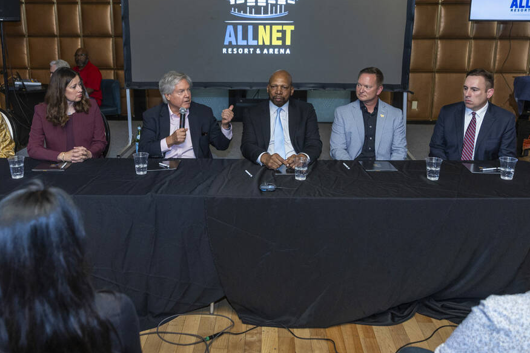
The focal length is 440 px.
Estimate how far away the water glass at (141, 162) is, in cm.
241.0
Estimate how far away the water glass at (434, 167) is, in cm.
234.2
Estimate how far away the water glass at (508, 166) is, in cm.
234.8
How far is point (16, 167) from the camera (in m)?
2.32
